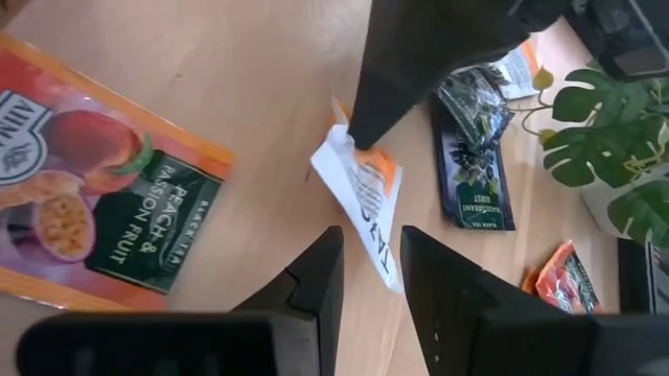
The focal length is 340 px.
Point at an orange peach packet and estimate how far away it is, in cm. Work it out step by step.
Location: (106, 198)
Edges: (22, 296), (118, 95)
Size in the image = √((118 - 22)² + (296 - 95)²) = 223 px
True size ≈ 6.5 cm
Distance = focal length × true size / size in the image = 340 × 6.5 / 223 = 9.9 cm
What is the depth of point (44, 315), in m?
0.093
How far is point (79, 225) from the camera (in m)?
0.098
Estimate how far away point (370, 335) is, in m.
0.151
